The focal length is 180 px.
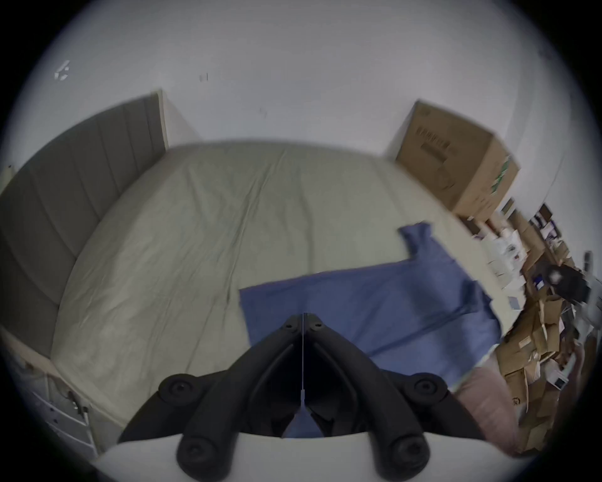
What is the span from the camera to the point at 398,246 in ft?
1.375

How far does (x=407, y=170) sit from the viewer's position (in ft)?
3.289

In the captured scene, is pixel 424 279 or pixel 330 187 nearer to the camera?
pixel 424 279

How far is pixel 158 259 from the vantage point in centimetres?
30.1

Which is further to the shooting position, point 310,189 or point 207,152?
point 207,152

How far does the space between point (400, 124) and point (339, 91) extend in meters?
0.477

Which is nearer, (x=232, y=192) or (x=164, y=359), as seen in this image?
(x=164, y=359)

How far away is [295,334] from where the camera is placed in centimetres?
8.5

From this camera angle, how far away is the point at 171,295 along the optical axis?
0.847ft

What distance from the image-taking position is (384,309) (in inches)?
11.61

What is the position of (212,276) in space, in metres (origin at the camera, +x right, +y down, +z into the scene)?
(-0.164, 0.064, 0.301)

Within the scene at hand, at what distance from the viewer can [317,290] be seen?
30.8 centimetres

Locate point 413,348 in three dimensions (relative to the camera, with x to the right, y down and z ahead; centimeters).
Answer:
(20.4, 19.4, 24.5)

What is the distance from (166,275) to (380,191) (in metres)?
0.704

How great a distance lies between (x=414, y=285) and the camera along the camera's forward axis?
1.122 feet

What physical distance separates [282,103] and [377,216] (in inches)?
31.86

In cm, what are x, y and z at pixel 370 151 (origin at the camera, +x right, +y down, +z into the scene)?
(46.0, -59.9, 103.4)

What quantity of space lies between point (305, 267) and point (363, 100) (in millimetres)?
1056

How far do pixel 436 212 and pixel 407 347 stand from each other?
24.02 inches

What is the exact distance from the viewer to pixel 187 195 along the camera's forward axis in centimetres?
46.2

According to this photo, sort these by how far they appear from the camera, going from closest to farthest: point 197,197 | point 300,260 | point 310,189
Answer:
point 300,260, point 197,197, point 310,189

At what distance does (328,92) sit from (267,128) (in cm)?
40.6

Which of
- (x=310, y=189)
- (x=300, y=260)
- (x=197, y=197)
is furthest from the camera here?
(x=310, y=189)
